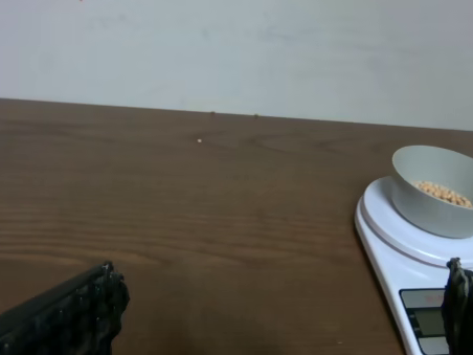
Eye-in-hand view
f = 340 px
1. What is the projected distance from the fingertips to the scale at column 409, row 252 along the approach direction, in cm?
17.7
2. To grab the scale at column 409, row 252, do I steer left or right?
right
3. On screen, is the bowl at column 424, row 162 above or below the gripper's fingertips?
above
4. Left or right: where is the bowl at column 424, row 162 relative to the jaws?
right
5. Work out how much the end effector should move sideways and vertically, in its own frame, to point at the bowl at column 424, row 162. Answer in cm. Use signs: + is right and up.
(15.9, -9.6)
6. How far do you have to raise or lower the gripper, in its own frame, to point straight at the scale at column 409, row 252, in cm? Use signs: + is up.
-13.6
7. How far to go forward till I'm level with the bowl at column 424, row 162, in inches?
11.3
